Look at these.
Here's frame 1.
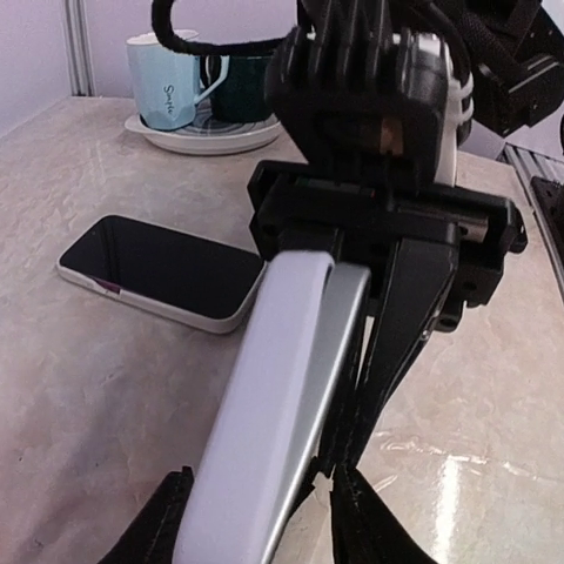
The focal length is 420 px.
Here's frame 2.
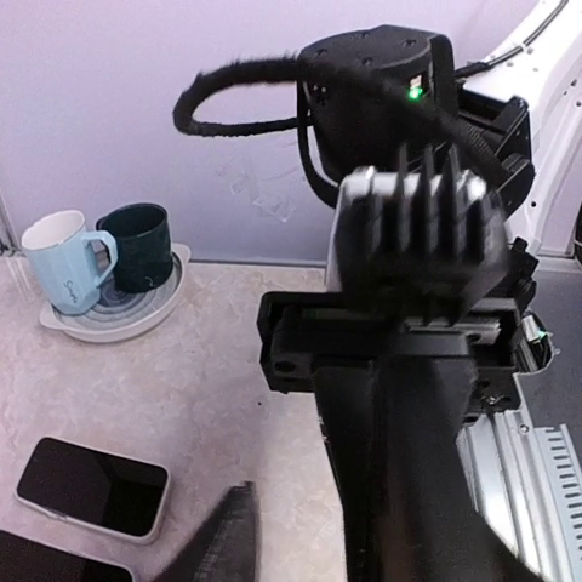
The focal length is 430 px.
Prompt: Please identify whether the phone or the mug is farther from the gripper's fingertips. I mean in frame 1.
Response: mug

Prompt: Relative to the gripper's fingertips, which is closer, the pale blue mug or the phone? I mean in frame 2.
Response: phone

